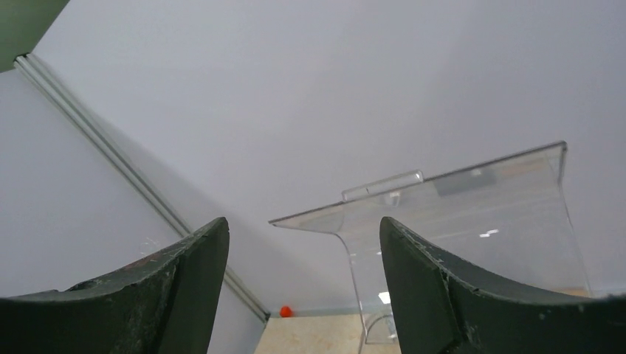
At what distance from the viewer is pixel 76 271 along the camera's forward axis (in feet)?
2.273

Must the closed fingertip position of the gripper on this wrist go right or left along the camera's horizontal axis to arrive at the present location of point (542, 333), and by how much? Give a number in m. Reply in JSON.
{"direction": "right", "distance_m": 0.040}

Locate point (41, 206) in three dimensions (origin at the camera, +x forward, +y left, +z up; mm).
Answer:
(684, 589, -60)

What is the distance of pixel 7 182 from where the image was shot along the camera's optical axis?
65.3cm

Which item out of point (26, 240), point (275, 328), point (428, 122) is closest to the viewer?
point (428, 122)

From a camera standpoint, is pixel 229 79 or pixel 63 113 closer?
pixel 229 79

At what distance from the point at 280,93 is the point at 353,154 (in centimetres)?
17.6

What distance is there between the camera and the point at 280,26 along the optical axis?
50.3cm

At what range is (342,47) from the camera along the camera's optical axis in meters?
0.490

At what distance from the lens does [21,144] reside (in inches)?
27.17

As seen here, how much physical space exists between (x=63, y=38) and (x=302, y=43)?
54.4cm

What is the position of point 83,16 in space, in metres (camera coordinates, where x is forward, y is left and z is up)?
(0.620, 0.452, 0.320)

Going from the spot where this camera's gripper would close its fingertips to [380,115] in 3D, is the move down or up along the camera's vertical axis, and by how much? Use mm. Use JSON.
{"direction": "up", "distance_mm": 128}

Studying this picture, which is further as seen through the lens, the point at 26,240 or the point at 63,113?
the point at 63,113

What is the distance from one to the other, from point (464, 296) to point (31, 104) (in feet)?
3.181

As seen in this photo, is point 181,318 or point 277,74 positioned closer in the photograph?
point 181,318

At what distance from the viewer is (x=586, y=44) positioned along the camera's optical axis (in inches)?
15.38

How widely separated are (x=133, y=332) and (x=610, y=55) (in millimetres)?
550

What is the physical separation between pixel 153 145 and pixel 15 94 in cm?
30.8

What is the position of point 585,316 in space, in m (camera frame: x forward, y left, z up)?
(0.042, -0.037, -0.018)

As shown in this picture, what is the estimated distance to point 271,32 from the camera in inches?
20.19

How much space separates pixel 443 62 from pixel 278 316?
88.2cm

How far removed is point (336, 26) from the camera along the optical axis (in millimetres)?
474

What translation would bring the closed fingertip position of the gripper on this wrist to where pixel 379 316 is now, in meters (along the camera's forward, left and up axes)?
(0.253, -0.087, -0.154)

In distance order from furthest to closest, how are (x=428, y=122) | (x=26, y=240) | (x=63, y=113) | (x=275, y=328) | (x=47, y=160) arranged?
(x=275, y=328) > (x=63, y=113) > (x=47, y=160) > (x=26, y=240) > (x=428, y=122)

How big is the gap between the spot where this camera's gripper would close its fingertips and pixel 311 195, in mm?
551

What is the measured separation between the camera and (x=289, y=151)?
64.6cm
